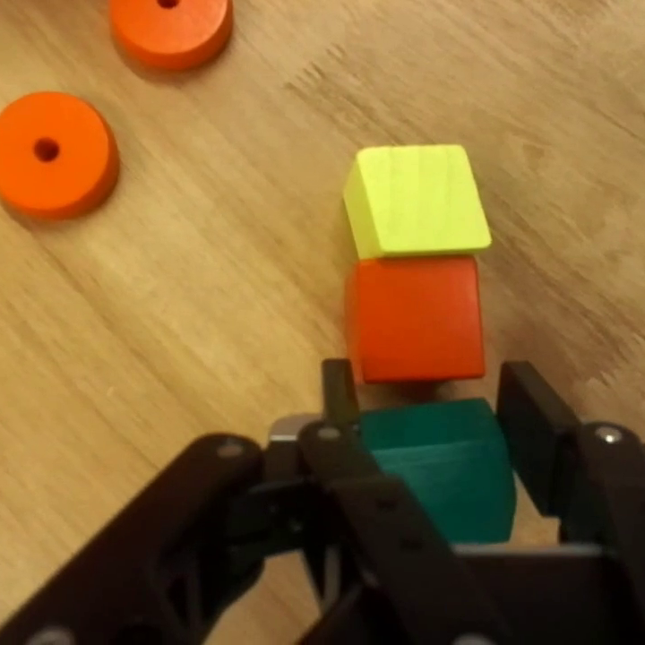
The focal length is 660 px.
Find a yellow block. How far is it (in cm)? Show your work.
Pixel: (424, 201)
Edge pixels: (414, 145), (419, 255)
Span in pixels = sqrt((419 - 414)^2 + (255 - 145)^2) = 110 px
Real span ≈ 2.9 cm
Depth = focal length * real span / span in pixels = 660 * 2.9 / 110 = 17.4 cm
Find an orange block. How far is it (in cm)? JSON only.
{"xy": [417, 318], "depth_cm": 17.1}
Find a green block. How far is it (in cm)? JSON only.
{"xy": [448, 475], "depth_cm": 15.8}
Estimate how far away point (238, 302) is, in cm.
19.8
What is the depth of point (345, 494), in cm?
9.9
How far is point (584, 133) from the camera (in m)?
0.209
